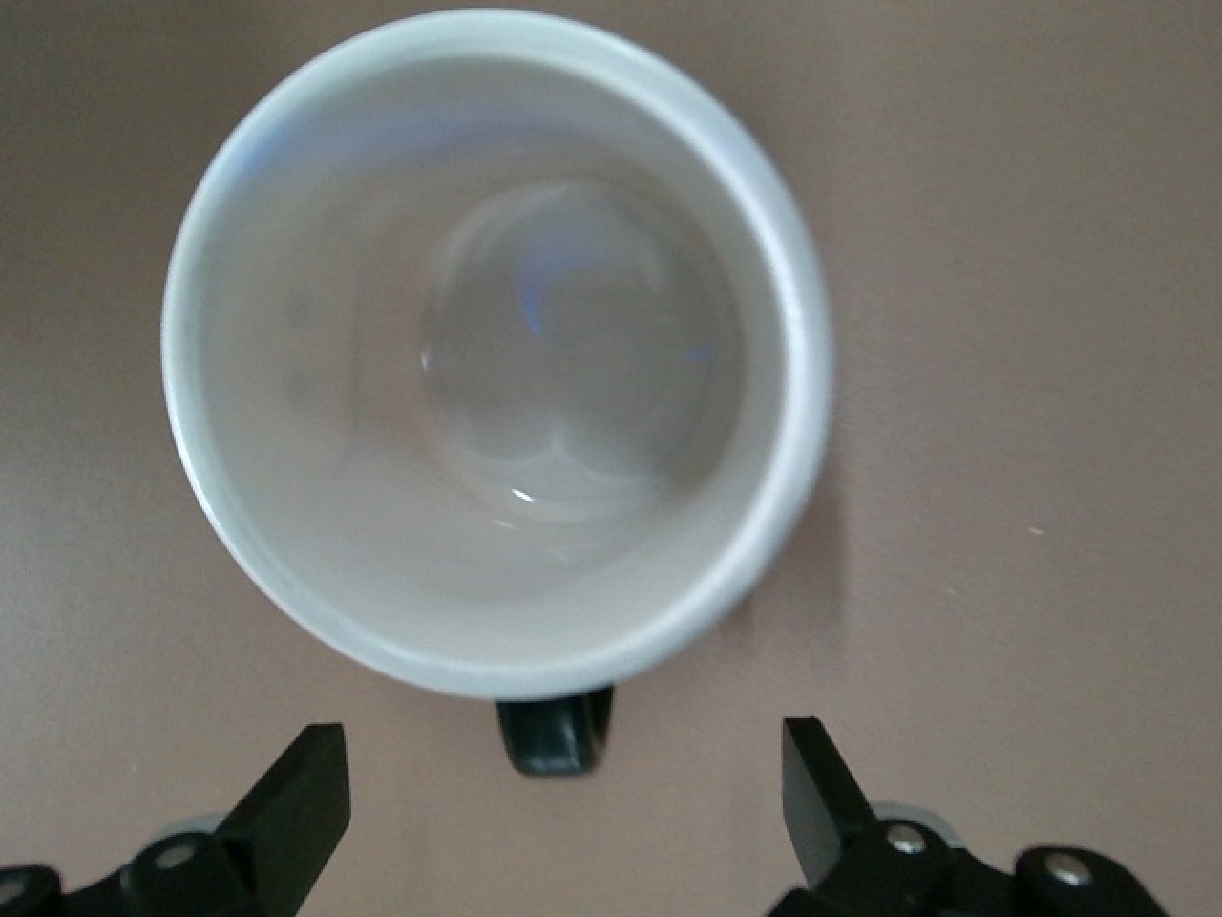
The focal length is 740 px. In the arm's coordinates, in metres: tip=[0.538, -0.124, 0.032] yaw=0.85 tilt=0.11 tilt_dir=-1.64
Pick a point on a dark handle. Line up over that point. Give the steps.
Dark handle: at (554, 732)
Going straight down, the gripper lands at: (566, 730)
Gap right in the image: about 0.001 m
Gap up in the image: about 0.013 m
Image right, in the arm's axes = (cos(yaw), sin(yaw)) = (cos(0.85), sin(0.85)) = (0.660, 0.751)
Image up, in the arm's axes = (-sin(yaw), cos(yaw)) = (-0.751, 0.660)
Move = gap right * image right + gap up * image up = 0.001 * (0.660, 0.751) + 0.013 * (-0.751, 0.660) = (-0.009, 0.009) m
Goal = tip + move = (0.538, -0.124) + (-0.009, 0.009) = (0.529, -0.115) m
Length of the move = sqrt((-0.009)^2 + 0.009^2) = 0.013 m
Lined up to begin with (within 0.02 m)? 0.013 < 0.02, so yes
